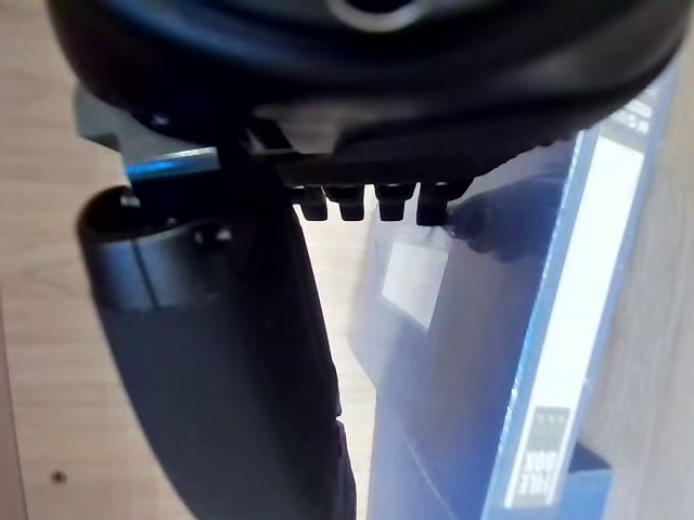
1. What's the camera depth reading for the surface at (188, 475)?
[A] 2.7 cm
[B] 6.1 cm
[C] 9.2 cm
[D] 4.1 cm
[B]
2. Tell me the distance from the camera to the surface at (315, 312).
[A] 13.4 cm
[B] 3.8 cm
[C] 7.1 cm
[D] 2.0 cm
[C]
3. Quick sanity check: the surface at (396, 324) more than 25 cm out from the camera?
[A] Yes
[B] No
[B]
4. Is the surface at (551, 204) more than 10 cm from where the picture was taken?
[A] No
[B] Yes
[A]
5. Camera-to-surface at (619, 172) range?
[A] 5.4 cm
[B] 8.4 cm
[B]
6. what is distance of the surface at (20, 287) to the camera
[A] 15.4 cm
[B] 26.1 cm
[B]
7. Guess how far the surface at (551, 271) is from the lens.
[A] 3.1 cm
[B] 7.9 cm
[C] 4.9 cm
[B]
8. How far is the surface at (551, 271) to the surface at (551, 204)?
1.8 cm
